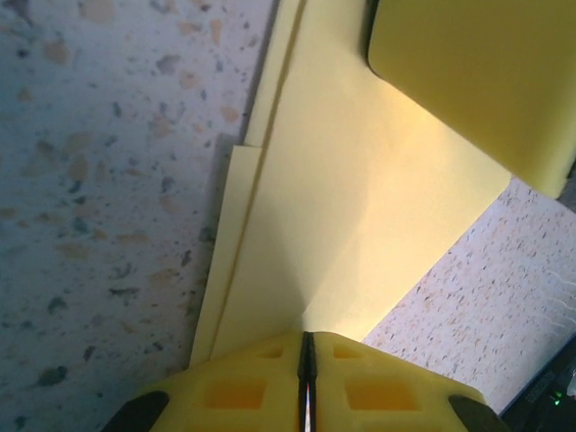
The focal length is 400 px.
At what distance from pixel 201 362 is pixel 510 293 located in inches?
6.55

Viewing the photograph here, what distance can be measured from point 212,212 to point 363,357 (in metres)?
0.039

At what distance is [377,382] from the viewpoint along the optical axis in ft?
0.233

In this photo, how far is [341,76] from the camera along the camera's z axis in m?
0.071

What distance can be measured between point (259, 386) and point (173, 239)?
0.099 feet

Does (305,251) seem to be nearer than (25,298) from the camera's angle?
No

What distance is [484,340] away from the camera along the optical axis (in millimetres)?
191

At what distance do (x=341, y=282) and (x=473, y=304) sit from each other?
93mm

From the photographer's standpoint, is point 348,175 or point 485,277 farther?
point 485,277

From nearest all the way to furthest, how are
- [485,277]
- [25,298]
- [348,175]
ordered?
[25,298] → [348,175] → [485,277]

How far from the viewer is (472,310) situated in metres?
0.163

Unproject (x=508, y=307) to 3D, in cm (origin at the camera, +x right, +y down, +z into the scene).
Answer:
(11.0, 4.6, 19.5)

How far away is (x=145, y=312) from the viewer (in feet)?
0.216

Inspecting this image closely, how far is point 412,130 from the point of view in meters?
0.090

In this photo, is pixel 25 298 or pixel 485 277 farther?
pixel 485 277

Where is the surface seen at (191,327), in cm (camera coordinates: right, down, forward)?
(-1.7, 2.0, 7.3)

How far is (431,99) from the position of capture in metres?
0.063

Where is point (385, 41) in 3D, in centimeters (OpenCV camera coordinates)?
(1.7, -3.0, 6.7)

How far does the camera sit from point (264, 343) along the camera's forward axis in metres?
0.083

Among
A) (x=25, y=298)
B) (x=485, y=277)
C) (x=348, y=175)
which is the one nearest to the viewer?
(x=25, y=298)

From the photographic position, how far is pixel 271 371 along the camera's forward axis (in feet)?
0.235

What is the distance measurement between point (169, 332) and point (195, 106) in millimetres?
39
